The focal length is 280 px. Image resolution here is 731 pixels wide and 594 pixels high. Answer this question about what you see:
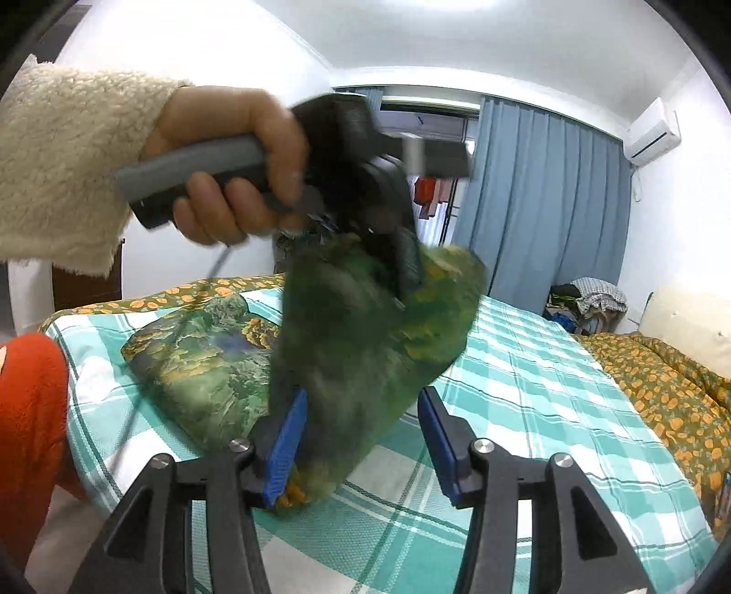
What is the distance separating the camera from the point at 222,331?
1.331ft

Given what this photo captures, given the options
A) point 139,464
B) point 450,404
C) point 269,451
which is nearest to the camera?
point 269,451

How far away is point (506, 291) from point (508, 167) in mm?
1136

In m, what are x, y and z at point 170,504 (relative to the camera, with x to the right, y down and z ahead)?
(-0.051, 0.051, 0.050)

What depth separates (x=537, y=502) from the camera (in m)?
0.061

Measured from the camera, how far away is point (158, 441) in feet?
0.733

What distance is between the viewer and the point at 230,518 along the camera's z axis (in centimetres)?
5.0

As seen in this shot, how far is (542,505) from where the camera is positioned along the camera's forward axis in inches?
2.25

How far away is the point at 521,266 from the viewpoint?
2.121 m

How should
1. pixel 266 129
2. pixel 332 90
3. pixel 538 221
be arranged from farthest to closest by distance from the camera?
pixel 332 90 > pixel 538 221 > pixel 266 129

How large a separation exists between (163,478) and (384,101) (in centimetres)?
331.9

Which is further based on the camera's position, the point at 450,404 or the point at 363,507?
the point at 450,404

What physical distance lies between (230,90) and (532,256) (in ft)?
8.283

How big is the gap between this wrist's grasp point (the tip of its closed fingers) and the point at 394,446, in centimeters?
24.3

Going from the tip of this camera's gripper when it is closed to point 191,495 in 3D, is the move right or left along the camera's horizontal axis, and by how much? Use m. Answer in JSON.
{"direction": "left", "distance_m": 0.054}

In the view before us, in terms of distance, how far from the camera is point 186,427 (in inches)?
9.41

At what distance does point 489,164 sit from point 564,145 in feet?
2.688

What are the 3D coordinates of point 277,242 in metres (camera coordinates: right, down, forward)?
(-0.823, -0.734, 2.645)

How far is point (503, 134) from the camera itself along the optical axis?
1941mm

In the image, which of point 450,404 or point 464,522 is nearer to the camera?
point 464,522

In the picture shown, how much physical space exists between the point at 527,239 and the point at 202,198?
8.345 ft

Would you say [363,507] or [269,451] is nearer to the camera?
[269,451]

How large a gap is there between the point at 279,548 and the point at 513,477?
0.697 feet

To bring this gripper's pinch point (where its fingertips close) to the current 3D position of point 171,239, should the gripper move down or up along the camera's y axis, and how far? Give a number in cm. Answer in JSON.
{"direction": "up", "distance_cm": 58.0}

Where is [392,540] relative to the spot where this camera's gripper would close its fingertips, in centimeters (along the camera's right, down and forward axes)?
(2.8, 16.8, 6.7)

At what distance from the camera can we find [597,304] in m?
1.712

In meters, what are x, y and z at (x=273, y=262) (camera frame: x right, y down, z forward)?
(-0.891, -0.562, 2.784)
